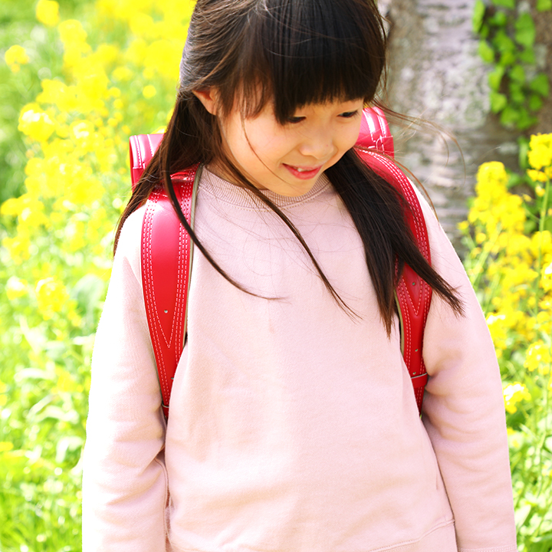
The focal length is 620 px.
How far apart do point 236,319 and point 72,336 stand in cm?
178

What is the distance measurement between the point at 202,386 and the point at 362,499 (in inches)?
13.3

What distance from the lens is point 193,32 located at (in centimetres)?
101

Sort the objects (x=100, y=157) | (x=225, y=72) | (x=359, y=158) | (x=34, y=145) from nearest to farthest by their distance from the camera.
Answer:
(x=225, y=72) < (x=359, y=158) < (x=100, y=157) < (x=34, y=145)

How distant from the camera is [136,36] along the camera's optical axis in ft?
16.3

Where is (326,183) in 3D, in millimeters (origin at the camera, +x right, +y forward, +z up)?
(92, 1119, 167)

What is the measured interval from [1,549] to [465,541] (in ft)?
4.70

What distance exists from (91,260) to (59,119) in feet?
2.16

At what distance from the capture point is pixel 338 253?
3.51ft

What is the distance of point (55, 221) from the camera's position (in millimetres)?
2666

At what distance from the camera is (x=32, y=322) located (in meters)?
2.84

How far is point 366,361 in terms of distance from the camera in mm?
1070

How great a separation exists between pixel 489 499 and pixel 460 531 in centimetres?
9

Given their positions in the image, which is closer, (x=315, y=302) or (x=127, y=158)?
(x=315, y=302)

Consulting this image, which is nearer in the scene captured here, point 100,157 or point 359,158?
point 359,158

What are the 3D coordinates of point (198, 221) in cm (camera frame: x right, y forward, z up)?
(-13, 106, 9)

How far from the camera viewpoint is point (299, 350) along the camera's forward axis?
103cm

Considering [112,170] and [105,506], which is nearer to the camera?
[105,506]

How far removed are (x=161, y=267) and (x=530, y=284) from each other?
1.76 meters

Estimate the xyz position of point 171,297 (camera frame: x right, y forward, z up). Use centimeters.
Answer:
(-17, 102, -3)

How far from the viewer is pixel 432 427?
3.98 feet

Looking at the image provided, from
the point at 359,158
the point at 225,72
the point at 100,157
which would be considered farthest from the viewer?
the point at 100,157

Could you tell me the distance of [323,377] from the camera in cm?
104
